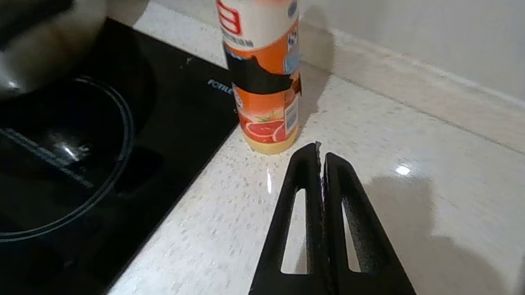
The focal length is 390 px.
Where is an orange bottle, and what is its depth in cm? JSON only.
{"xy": [260, 57], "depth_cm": 25.1}
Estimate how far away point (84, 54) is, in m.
0.421
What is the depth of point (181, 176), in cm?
35.4
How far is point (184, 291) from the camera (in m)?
0.303
